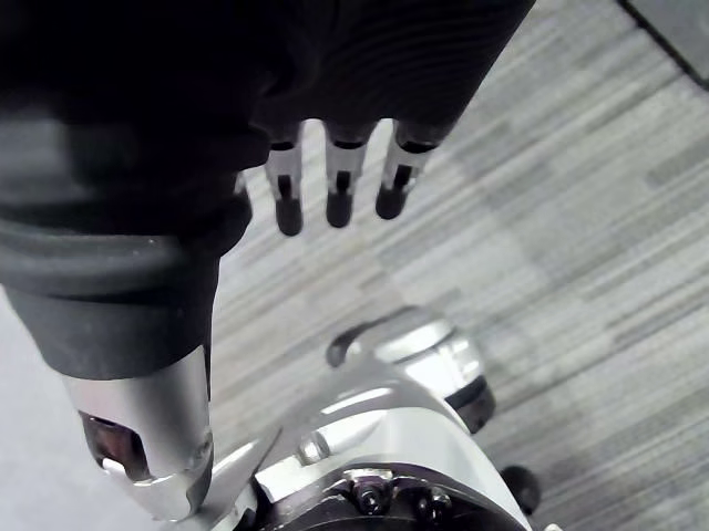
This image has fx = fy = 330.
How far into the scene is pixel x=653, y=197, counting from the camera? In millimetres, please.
500 millimetres.
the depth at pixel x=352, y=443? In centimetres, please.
18.6 centimetres.
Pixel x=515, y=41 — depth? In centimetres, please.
58.1 centimetres.
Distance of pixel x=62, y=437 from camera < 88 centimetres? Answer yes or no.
Yes.
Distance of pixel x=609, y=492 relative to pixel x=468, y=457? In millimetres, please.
474 millimetres.
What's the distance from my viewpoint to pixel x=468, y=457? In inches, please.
7.3 inches.
